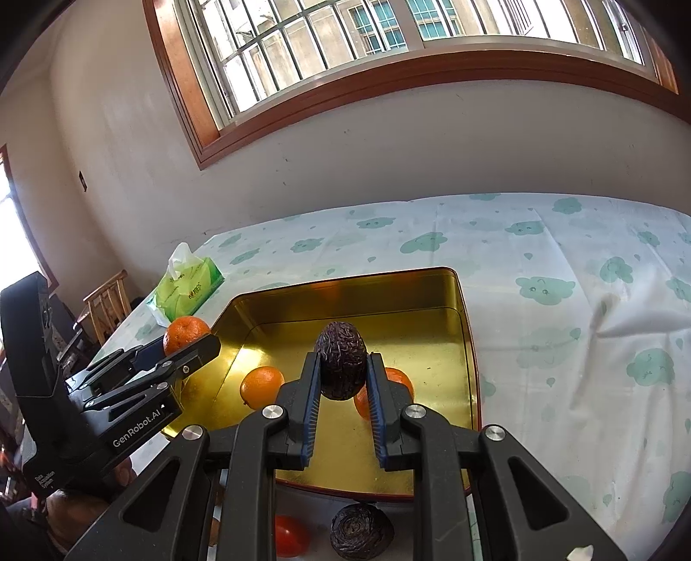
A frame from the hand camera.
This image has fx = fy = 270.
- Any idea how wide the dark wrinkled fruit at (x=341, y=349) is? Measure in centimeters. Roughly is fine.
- Roughly 2 cm.
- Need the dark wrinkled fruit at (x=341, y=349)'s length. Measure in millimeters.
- Probably 38 mm.
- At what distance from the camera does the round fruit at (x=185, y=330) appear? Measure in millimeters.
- 171 mm, roughly.
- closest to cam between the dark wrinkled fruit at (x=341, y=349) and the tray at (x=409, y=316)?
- That's the dark wrinkled fruit.
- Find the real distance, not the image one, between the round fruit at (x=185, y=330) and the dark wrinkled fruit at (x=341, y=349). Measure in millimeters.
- My estimate is 131 mm.
